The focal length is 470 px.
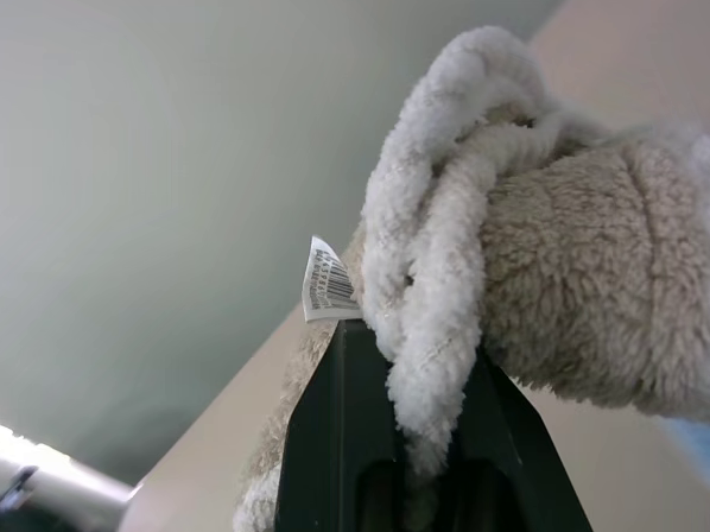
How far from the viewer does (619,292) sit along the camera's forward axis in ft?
0.227

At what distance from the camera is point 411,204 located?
0.215ft

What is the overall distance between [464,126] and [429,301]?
0.029 meters

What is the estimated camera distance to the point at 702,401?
0.068 m

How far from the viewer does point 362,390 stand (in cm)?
6.3

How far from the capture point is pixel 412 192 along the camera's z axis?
0.065 metres

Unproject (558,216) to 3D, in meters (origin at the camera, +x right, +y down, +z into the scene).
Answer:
(0.031, -0.008, 0.073)

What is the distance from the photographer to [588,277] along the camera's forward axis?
0.070 metres

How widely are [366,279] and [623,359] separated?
0.130 ft

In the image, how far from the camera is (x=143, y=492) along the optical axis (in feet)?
2.505

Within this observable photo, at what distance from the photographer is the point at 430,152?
2.67 inches

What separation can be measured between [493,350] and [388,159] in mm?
33

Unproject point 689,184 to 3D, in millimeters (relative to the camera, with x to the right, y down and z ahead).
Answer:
(50, -12, 70)

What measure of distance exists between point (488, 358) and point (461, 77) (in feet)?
0.136

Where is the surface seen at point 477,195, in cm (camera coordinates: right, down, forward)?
(1.7, -1.0, 6.6)

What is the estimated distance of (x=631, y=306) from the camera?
69mm

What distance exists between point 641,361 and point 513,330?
18 millimetres

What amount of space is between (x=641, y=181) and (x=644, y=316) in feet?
0.071
